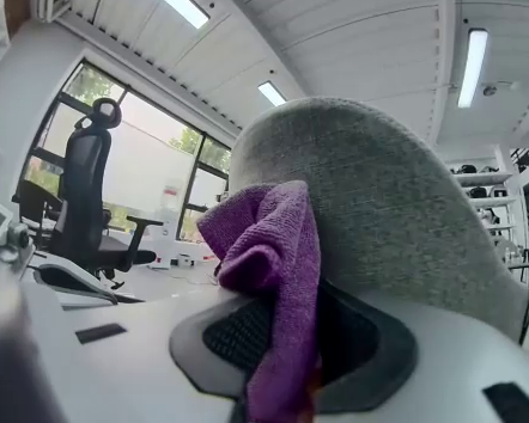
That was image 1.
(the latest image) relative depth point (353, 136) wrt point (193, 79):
-2.45 meters
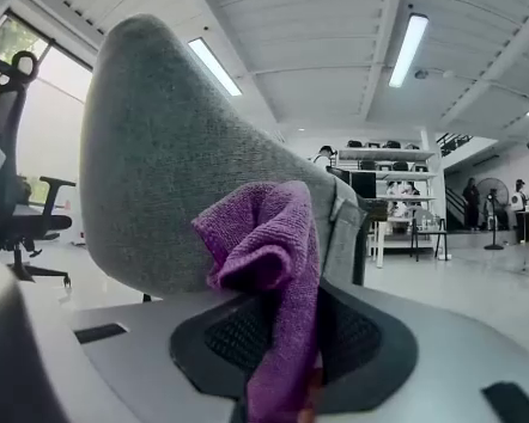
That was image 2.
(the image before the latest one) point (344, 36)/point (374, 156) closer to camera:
point (374, 156)
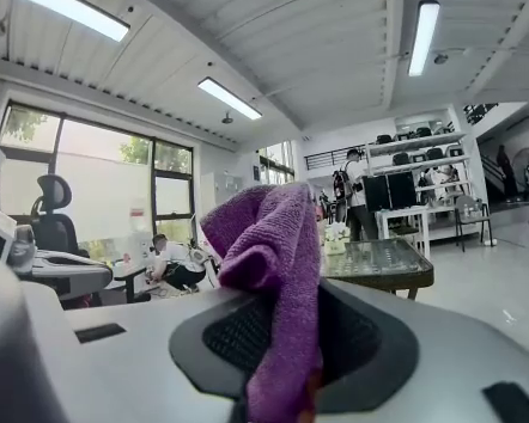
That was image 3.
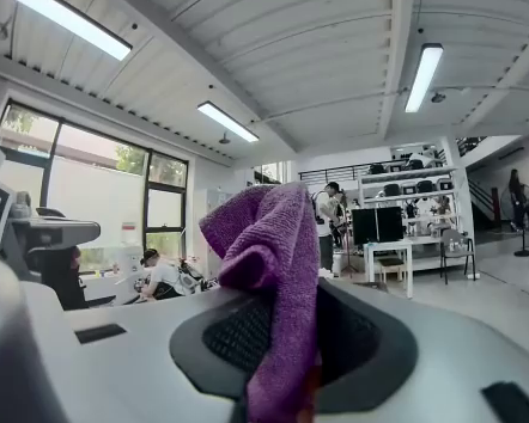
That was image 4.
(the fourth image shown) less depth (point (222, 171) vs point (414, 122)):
point (414, 122)
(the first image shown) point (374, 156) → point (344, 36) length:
2.46 meters
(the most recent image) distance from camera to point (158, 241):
3.55 meters
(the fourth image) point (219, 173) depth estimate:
4.63 meters
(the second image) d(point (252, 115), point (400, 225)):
4.30 meters
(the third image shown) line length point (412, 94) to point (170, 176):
5.19 meters
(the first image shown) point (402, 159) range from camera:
0.08 meters
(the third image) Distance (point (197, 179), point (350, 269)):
3.82 meters
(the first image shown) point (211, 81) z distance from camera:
2.56 meters
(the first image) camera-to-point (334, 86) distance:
2.16 meters
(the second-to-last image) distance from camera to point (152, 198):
3.31 meters
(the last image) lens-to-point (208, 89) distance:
2.16 meters
